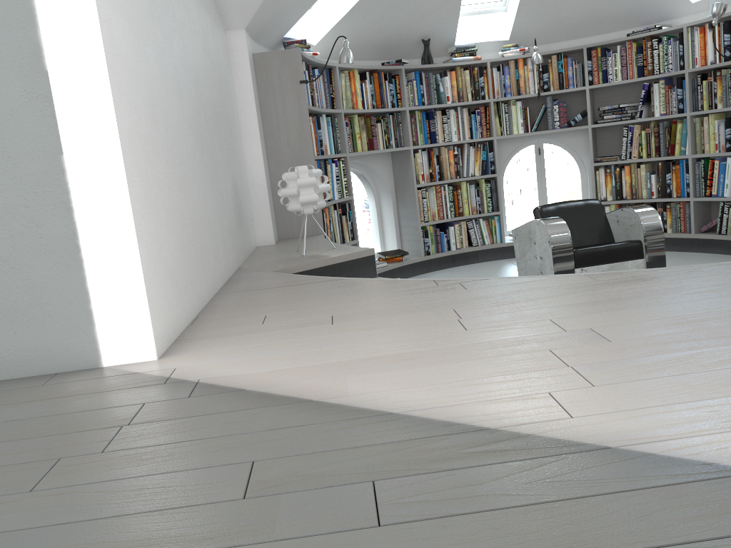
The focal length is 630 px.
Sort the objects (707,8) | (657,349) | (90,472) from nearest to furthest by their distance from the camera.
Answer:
1. (90,472)
2. (657,349)
3. (707,8)

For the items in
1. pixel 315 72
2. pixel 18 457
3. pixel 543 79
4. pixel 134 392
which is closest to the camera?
pixel 18 457

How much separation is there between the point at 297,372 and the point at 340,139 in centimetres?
416

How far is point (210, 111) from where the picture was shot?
10.9 feet

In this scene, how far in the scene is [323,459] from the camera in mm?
1135

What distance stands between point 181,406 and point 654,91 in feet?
19.0

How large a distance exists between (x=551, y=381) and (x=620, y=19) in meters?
5.82

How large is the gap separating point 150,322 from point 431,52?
535cm

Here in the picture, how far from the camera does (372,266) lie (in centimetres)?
371

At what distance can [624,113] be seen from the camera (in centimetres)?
615

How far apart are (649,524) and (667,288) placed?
134 cm

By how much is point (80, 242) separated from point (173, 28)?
125cm

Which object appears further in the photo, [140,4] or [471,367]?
[140,4]

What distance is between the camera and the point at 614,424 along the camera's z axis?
114 cm

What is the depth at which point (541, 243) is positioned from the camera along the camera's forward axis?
4.40m

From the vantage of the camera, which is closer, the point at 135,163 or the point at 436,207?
the point at 135,163

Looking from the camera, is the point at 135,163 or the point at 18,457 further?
the point at 135,163

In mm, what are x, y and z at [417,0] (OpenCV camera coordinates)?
(473, -2328, 5781)

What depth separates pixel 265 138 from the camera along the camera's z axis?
4.65 meters

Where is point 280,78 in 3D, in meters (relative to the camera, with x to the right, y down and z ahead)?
(-0.61, -1.28, 4.59)

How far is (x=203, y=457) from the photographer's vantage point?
1.20 meters

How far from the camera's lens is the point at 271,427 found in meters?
1.30

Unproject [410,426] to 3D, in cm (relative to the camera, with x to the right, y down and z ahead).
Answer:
(9, 33, 123)
